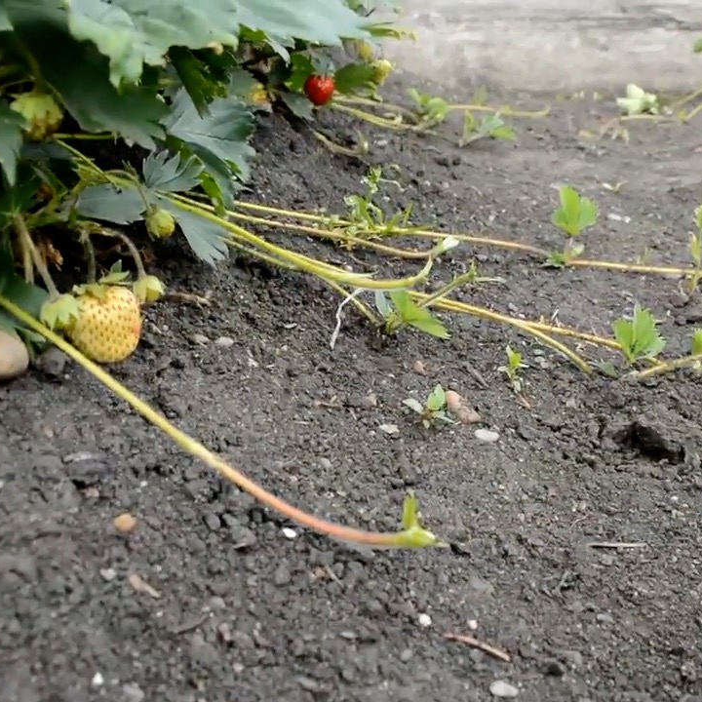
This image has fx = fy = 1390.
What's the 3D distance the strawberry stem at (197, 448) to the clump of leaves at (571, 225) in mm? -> Roughly 361 mm in a straight line.
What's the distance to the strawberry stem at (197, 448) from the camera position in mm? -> Roughly 605 mm from the viewpoint.
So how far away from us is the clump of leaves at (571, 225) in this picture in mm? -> It's about 882 mm away.
